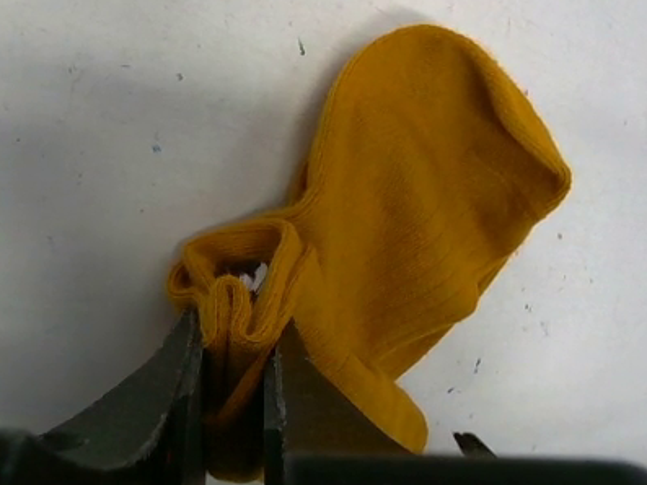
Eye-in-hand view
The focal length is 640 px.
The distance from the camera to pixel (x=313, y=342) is 6 inches.
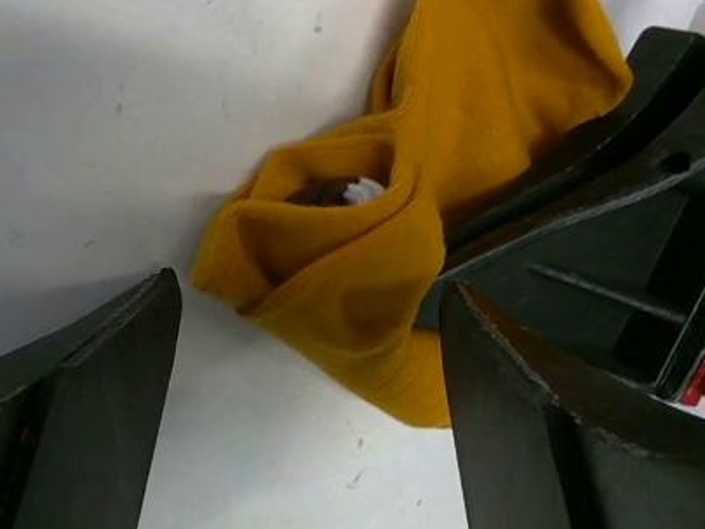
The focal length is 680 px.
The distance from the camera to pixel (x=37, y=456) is 3 inches.
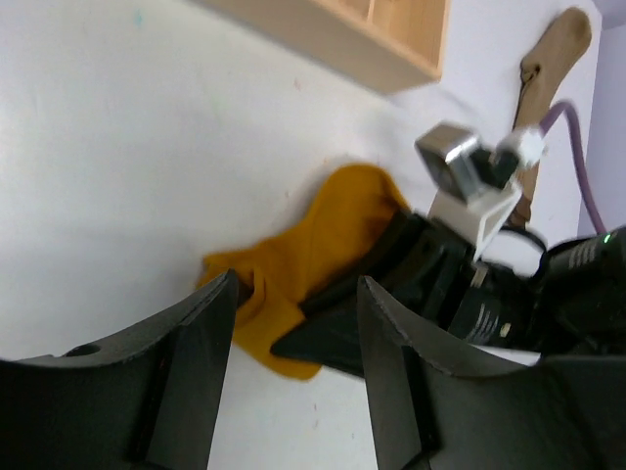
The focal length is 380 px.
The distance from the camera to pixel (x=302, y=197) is 11 inches.
